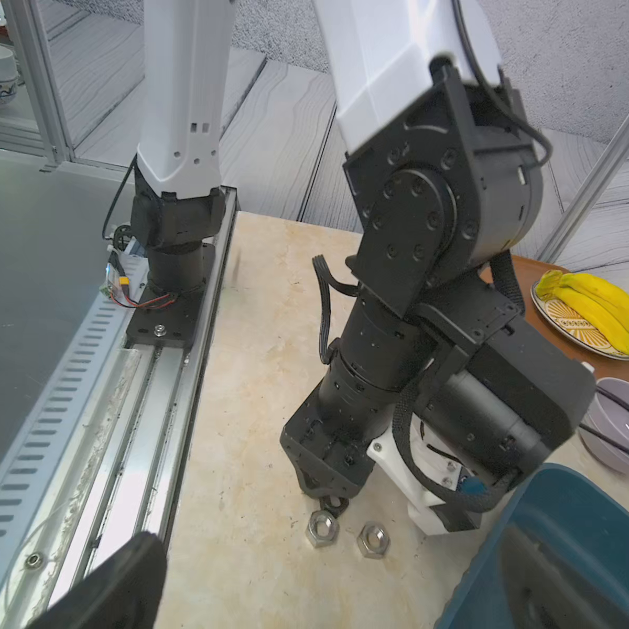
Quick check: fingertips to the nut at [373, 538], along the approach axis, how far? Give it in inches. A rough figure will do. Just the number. 5
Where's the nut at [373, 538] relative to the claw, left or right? right
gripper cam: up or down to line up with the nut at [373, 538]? down
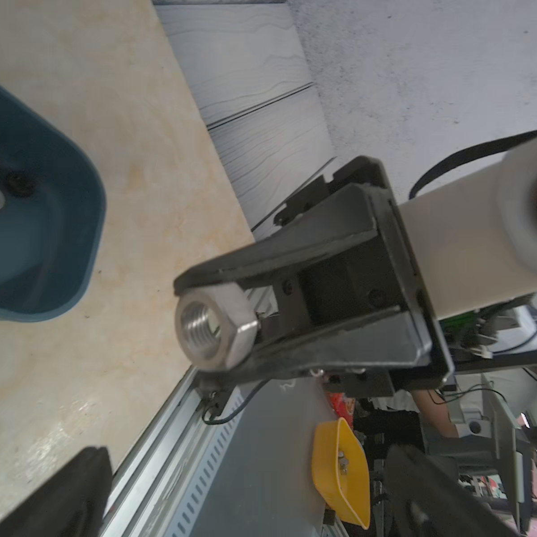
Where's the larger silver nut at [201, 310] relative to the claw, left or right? left
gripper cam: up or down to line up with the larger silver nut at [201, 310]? up
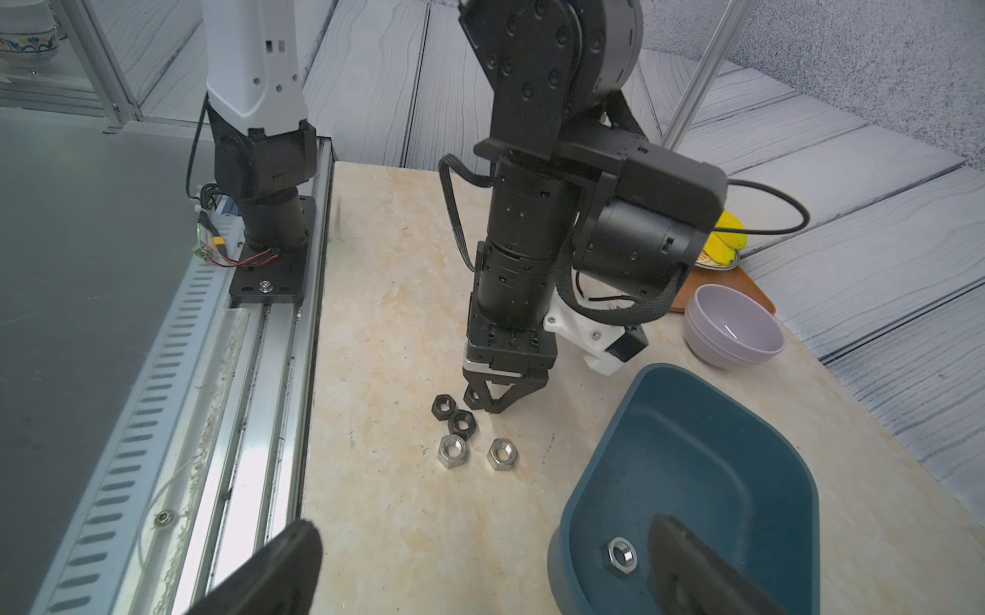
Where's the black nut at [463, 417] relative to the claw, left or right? left
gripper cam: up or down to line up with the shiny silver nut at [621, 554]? down
